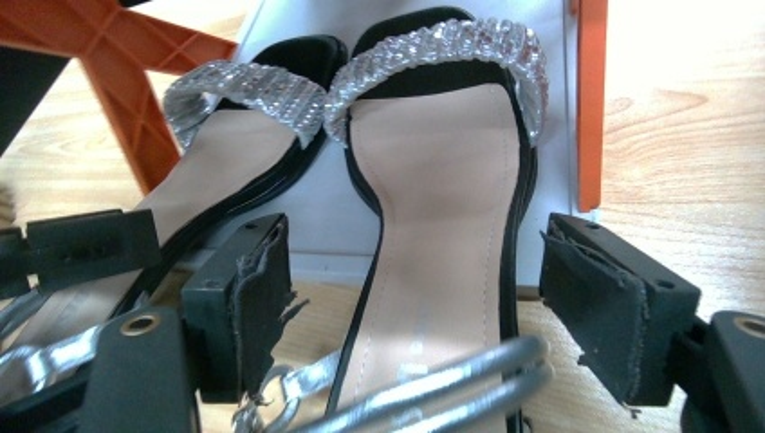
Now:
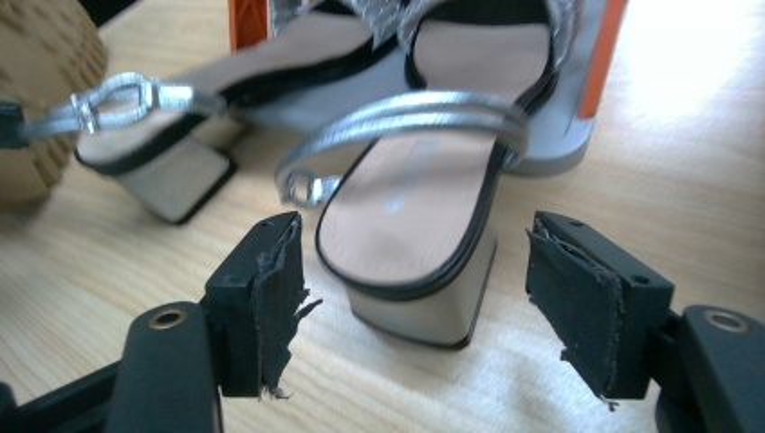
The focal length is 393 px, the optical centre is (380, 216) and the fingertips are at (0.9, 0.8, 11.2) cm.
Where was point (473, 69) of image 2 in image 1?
[434, 167]
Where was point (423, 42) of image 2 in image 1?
[359, 134]
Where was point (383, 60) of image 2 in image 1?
[319, 156]
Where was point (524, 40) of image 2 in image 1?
[480, 110]
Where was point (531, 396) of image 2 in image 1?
out of view
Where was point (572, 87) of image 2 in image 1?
[557, 159]
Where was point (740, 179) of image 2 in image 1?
out of view
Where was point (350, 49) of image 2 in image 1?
[277, 160]
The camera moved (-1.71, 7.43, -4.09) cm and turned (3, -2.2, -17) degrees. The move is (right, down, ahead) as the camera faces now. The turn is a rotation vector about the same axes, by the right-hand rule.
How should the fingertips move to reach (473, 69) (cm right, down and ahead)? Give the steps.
Same point in image 1: (434, 167)
Lens distortion: small
Without the rotation = (434, 167) rotated by (-3, 2.2, 17) degrees = (458, 207)
Disparity in y = 207 - 69 = 138 px
Pixels from centre = 207 - 216 = -9 px
Depth = (focal length * move down - pixels from centre * move ahead) / disparity = (393 * 7.43 - (-9) * (-4.09)) / 138 = (2919.99 - 36.81) / 138 = 2883.18 / 138 = 20.9 cm
Right of the camera = (x - centre x) * depth / focal length = (473 - 380) * 20.9 / 393 = 4.9 cm
Down from the camera = (y - centre y) * depth / focal length = (69 - 216) * 20.9 / 393 = -7.8 cm
Offset = (right, down, depth) - fingertips = (4.9, -7.8, 20.9) - (0.9, 0.8, 11.2) = (4.0, -8.6, 9.7) cm
Would closing now pinch that exact spot? no
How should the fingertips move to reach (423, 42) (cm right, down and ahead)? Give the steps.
Same point in image 1: (359, 134)
Lens distortion: small
Without the rotation = (359, 134) rotated by (-3, 2.2, 17) degrees = (396, 155)
Disparity in y = 155 - 42 = 113 px
Pixels from centre = 155 - 216 = -61 px
Depth = (focal length * move down - pixels from centre * move ahead) / disparity = (393 * 7.43 - (-61) * (-4.09)) / 113 = (2919.99 - 249.49) / 113 = 2670.5 / 113 = 23.6 cm
Right of the camera = (x - centre x) * depth / focal length = (423 - 380) * 23.6 / 393 = 2.6 cm
Down from the camera = (y - centre y) * depth / focal length = (42 - 216) * 23.6 / 393 = -10.4 cm
Offset = (right, down, depth) - fingertips = (2.6, -10.4, 23.6) - (0.9, 0.8, 11.2) = (1.7, -11.2, 12.4) cm
Would closing now pinch that exact spot? no
